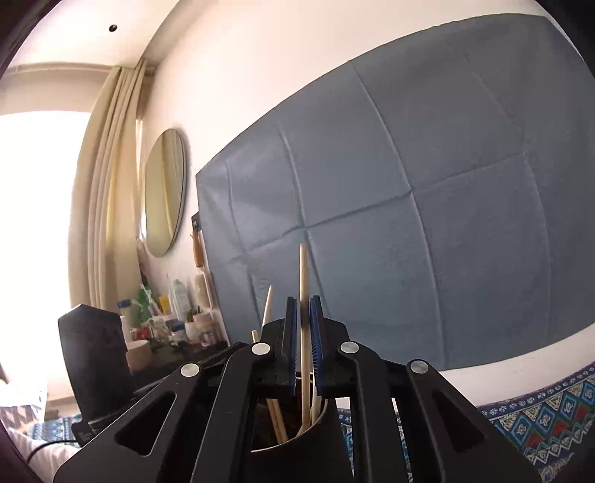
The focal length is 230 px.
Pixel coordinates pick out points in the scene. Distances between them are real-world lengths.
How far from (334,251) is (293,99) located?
1.151ft

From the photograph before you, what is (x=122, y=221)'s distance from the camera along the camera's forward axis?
0.980m

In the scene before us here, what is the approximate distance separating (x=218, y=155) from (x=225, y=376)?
2.180 feet

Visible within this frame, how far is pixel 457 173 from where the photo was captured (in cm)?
26.5

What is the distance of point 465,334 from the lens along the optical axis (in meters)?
0.269

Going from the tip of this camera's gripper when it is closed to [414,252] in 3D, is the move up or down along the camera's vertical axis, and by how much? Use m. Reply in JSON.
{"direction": "up", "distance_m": 0.030}

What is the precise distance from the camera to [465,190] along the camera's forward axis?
0.858 ft

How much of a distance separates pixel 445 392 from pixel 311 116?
48.0 centimetres

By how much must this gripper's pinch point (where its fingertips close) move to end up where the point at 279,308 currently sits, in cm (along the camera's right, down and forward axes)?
(-4.0, 10.0, 36.7)

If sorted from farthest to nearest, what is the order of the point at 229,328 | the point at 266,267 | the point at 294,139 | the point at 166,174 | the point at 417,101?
the point at 166,174
the point at 229,328
the point at 266,267
the point at 294,139
the point at 417,101

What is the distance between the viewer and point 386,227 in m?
0.344

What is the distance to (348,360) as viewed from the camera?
7.1 cm

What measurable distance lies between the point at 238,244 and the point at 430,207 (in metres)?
0.444

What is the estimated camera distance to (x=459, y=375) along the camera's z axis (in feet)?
0.881

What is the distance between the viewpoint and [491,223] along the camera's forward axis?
0.240 meters

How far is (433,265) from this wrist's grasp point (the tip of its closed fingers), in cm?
26.8

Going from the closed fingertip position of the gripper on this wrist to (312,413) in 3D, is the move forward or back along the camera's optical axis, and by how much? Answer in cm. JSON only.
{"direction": "back", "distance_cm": 1.8}

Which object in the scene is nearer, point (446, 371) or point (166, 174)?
point (446, 371)

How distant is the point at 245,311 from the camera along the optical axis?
575 millimetres

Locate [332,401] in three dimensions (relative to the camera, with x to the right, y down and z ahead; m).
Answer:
(0.022, 0.099, 0.121)

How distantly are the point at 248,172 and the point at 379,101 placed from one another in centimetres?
34.3

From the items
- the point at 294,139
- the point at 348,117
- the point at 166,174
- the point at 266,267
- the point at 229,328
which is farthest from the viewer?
the point at 166,174

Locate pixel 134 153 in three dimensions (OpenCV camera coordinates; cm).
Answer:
(-106.5, -61.6, 111.4)

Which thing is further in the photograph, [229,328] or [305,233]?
[229,328]

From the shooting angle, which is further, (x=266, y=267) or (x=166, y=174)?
(x=166, y=174)

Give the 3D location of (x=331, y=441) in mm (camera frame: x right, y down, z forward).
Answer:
(21, 119, 101)

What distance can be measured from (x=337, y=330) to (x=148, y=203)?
4.006ft
